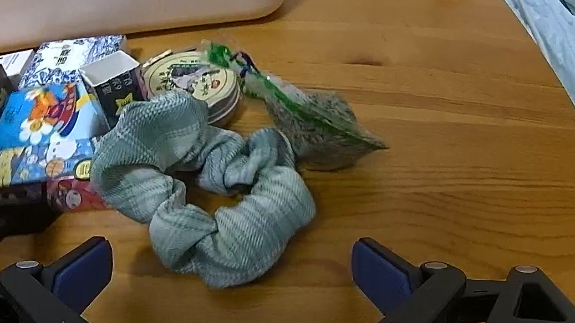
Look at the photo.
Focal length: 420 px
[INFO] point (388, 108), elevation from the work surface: 0.000m
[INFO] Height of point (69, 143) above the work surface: 0.023m
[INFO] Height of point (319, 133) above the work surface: 0.030m
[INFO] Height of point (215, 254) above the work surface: 0.025m
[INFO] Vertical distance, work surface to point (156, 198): 0.041m
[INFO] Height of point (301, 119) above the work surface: 0.037m
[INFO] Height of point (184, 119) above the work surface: 0.056m
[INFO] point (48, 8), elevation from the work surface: 0.040m
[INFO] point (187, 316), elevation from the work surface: 0.000m
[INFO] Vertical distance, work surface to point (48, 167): 0.024m
